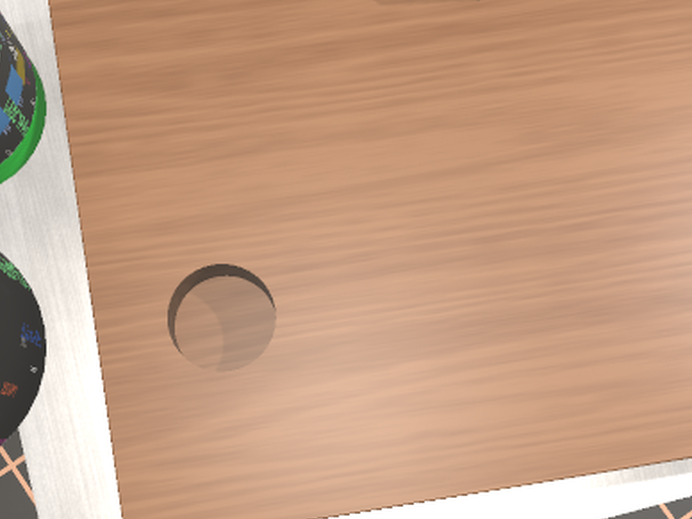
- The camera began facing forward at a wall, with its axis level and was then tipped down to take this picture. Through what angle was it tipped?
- About 80 deg.
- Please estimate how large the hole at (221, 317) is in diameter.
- About 3 cm.
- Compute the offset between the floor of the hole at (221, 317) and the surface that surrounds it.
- About 2 cm.
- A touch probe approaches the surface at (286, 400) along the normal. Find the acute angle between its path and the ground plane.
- About 90 deg.
